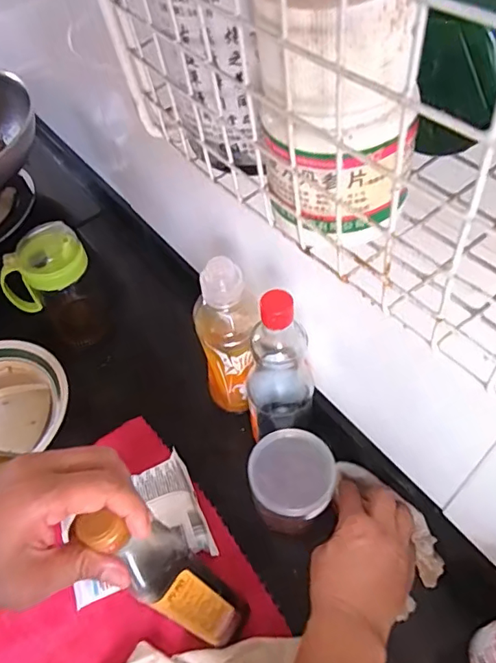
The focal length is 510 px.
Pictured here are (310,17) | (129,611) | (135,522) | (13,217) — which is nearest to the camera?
(310,17)

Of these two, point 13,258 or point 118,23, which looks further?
point 13,258

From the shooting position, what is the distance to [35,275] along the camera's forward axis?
60.6 centimetres

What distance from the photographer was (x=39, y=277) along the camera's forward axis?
608 millimetres

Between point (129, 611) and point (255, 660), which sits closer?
point (255, 660)

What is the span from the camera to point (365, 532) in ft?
1.52

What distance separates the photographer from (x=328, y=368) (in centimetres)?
53.3

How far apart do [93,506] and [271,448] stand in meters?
0.25

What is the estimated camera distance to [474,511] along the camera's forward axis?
1.498ft

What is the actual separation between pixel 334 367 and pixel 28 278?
379mm

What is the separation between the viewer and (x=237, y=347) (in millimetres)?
519

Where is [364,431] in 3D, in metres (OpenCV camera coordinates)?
(0.120, 0.103, 0.531)

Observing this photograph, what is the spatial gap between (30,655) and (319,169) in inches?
22.30

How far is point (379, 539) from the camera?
464 mm

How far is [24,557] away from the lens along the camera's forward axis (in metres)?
0.30

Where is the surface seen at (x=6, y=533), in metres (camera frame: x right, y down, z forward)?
(-0.143, 0.119, 0.296)

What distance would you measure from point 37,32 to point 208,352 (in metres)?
1.27

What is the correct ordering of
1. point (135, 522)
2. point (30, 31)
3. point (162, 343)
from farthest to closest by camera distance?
point (30, 31) > point (162, 343) > point (135, 522)

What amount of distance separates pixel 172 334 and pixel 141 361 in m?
0.07

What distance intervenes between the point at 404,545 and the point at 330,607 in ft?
0.31

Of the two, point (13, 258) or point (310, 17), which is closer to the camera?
point (310, 17)

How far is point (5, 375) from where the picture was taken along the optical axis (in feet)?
2.12

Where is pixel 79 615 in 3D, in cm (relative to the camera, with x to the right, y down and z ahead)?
(-17.1, 28.7, 50.9)
